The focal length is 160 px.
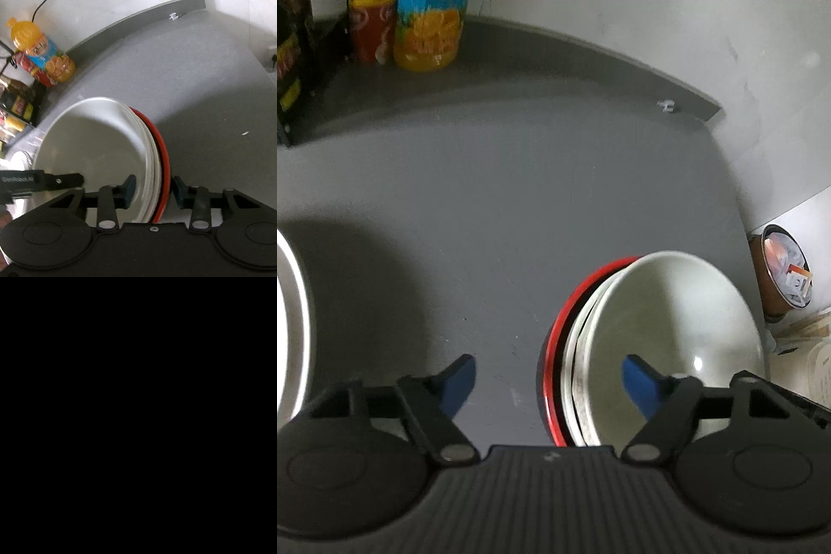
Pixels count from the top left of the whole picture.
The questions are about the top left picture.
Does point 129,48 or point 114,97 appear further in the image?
point 129,48

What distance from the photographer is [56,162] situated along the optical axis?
0.169 m

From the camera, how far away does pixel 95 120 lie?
0.163m

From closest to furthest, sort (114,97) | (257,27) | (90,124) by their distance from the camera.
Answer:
(90,124) < (114,97) < (257,27)

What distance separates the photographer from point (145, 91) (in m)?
0.272

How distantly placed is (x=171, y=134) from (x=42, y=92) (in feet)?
1.681

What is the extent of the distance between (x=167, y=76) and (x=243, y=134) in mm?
164

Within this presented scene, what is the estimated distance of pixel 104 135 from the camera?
0.174 m

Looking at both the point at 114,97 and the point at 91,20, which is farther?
the point at 91,20

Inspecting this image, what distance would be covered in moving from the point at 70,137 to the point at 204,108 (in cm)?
18.4

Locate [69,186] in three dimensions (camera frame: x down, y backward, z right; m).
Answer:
(0.055, -0.164, -0.080)

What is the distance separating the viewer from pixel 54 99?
1.412ft

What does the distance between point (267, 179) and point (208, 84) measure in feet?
0.546

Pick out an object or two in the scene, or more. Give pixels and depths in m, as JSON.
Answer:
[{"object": "red-rimmed bowl", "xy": [164, 157], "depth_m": 0.113}, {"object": "grey counter", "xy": [224, 102], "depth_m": 0.201}]

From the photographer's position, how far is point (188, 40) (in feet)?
0.921

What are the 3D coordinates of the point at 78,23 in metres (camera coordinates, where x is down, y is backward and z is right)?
(-0.334, -0.350, -0.186)

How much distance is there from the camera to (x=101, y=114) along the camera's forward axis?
6.09 inches

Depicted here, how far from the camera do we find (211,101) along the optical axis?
210 mm
